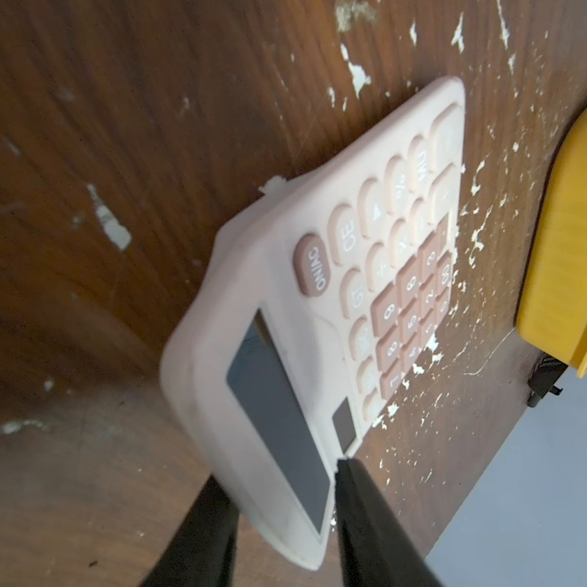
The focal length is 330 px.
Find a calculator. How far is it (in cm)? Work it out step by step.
Pixel: (317, 312)
Edges: (223, 487), (428, 84)
Size in pixels = sqrt((428 - 223)^2 + (487 - 84)^2) = 452 px
Physical size: about 13.0 cm
Distance from the camera = focal length * physical size / size in pixels = 330 * 13.0 / 452 = 9.5 cm
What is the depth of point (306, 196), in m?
0.087
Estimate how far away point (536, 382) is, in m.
0.549
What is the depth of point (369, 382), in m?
0.133
